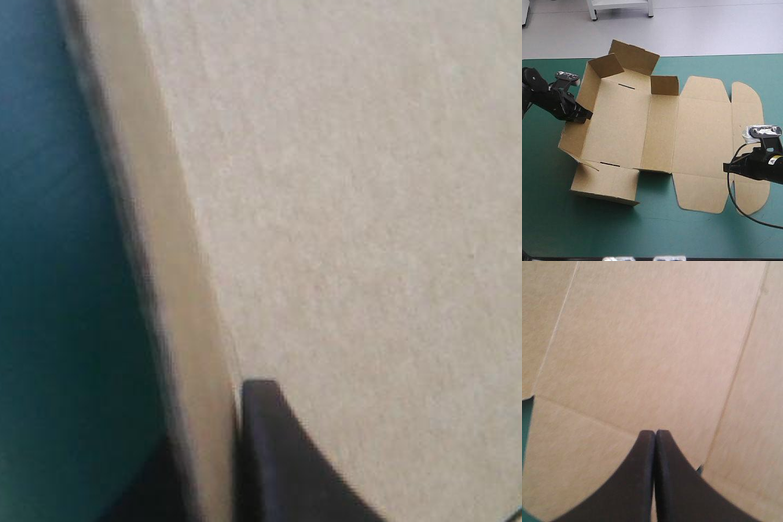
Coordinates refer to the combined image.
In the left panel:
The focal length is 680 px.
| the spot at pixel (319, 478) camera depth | 8.5 cm |
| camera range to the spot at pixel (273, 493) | 8.2 cm |
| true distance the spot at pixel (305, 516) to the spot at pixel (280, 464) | 1.2 cm |
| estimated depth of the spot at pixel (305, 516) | 7.6 cm |
